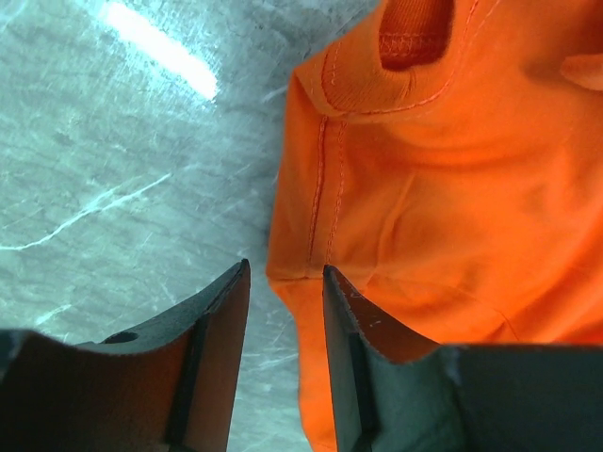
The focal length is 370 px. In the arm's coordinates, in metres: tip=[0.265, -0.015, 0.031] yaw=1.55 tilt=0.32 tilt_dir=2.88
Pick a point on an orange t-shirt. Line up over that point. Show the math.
Orange t-shirt: pixel (440, 178)
Going straight down, the gripper lands at: (284, 245)
Offset right in the image: about 0.064 m
Offset up in the image: about 0.033 m
Image right, in the arm's axes = (cos(yaw), sin(yaw)) = (cos(1.55), sin(1.55)) = (0.021, 1.000)
Image up, in the arm's axes = (-sin(yaw), cos(yaw)) = (-1.000, 0.021)
Move = offset right * image right + offset up * image up = 0.064 * (0.021, 1.000) + 0.033 * (-1.000, 0.021) = (-0.032, 0.065) m
Goal = tip + move = (0.265, -0.015) + (-0.032, 0.065) = (0.233, 0.050) m
Distance to move = sqrt((-0.032)^2 + 0.065^2) = 0.072 m
Lined up already (within 0.02 m)? 0.072 >= 0.02, so no
